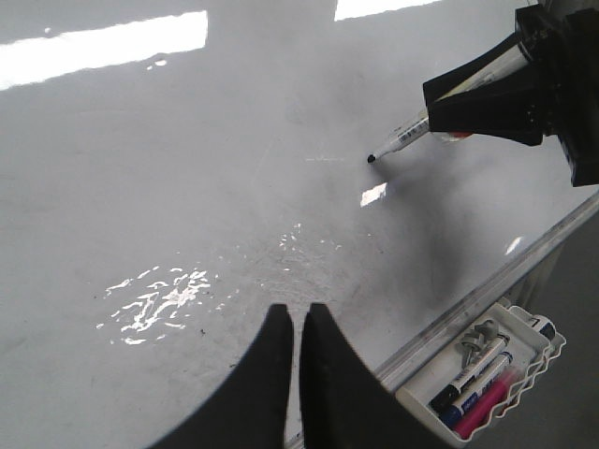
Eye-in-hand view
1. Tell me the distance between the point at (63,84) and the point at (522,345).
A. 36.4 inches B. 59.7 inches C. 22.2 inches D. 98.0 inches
C.
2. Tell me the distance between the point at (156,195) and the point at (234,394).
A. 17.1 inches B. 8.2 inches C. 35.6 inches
B.
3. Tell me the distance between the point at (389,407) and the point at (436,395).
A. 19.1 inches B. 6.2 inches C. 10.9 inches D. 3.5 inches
A.
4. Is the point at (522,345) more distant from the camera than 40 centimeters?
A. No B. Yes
B.
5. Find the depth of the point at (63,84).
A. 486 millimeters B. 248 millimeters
B.
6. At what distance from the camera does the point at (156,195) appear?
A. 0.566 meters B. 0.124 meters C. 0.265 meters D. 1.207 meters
C.
